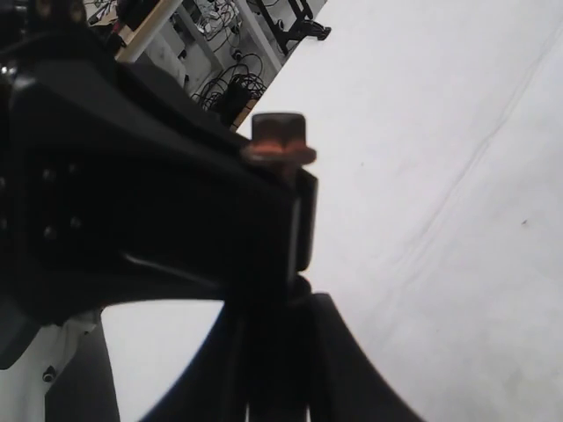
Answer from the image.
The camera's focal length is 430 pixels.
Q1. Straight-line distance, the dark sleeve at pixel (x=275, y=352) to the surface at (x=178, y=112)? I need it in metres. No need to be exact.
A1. It's about 0.07 metres.

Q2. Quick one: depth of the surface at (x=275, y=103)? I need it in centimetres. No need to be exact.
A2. Around 59 centimetres.

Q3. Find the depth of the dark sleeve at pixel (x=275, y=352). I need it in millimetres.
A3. Close to 104 millimetres.

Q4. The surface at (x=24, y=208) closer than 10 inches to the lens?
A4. Yes.

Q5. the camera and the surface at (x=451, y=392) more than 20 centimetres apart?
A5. Yes.

